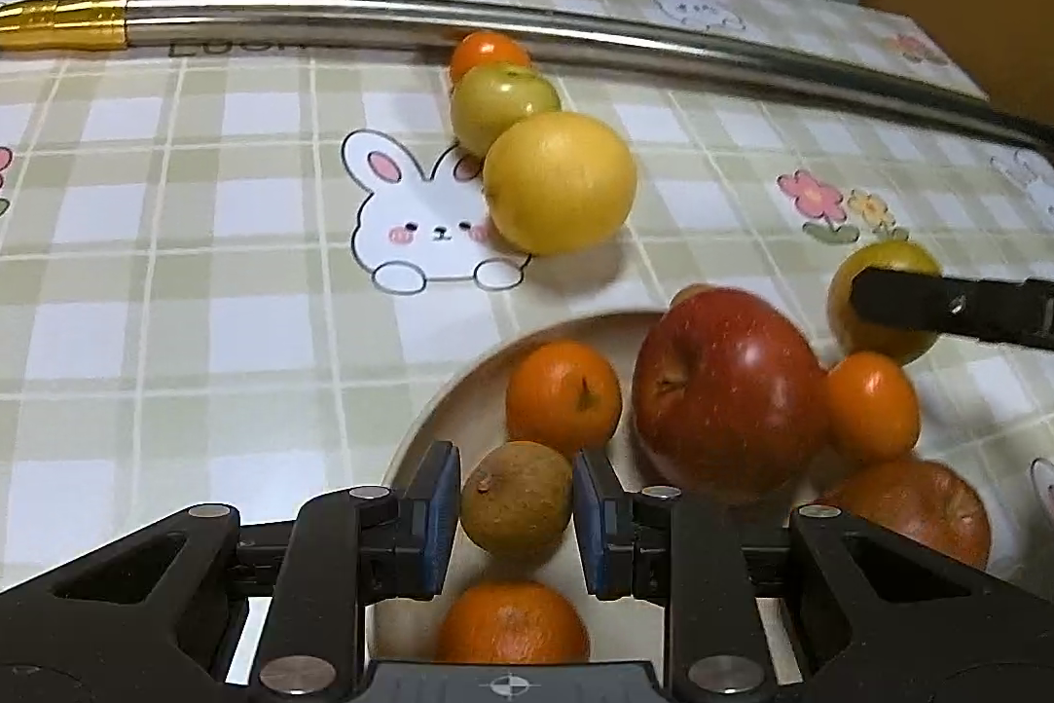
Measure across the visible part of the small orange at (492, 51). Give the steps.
Real size ≈ 3.5 cm
Opposite edges: (450, 62), (520, 45)
Size in the image = √((520 - 450)² + (62 - 45)²) = 72 px
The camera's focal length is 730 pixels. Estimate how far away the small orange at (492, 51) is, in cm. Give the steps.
Distance = focal length · real size / size in the image = 730 · 3.5 / 72 = 35.5 cm
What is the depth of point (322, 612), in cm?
7.0
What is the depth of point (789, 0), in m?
0.577
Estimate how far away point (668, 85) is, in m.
0.408
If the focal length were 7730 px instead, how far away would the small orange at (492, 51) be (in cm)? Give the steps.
Distance = focal length · real size / size in the image = 7730 · 3.5 / 72 = 375.8 cm
